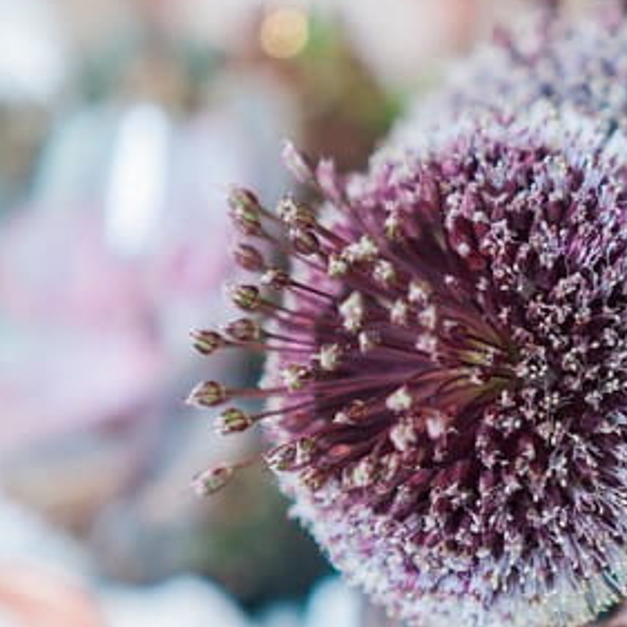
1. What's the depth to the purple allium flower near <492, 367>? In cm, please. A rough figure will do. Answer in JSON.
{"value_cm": 45}
